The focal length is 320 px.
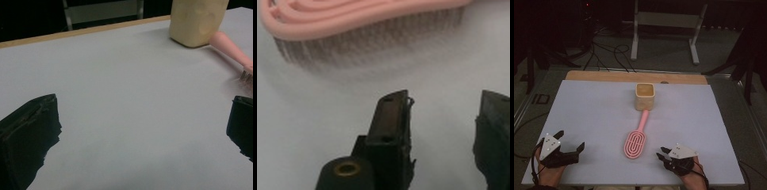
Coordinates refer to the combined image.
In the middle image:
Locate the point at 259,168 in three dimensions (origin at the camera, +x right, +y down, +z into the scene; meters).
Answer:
(-0.054, 0.032, 0.144)

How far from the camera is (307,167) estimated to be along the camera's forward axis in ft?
0.47

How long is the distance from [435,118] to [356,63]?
2.15 inches

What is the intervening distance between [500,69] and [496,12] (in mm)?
51

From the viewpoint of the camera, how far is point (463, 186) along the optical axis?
138mm

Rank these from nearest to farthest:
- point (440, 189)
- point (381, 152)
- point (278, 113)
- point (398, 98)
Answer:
point (381, 152), point (398, 98), point (440, 189), point (278, 113)

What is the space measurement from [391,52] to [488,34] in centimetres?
6.3

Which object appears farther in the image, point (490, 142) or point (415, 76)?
point (415, 76)

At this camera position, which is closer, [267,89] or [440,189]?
[440,189]

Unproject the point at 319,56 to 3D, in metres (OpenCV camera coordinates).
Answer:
(-0.035, -0.021, 0.183)

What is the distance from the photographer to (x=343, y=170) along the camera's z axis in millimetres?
72

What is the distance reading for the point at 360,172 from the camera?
70mm

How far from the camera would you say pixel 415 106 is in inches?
6.43

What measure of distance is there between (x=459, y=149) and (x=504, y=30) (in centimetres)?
9.3

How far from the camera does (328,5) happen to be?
0.16 m

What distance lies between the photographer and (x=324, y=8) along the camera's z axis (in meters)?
0.16

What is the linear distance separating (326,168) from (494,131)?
4.5 centimetres

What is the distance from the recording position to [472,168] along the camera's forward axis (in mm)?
143

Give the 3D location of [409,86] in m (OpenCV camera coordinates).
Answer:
(0.014, -0.005, 0.171)

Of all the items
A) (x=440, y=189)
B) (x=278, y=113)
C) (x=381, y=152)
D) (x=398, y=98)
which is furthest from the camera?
(x=278, y=113)

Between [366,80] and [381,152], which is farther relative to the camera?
[366,80]

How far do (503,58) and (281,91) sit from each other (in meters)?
0.12

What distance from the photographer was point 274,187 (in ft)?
0.46
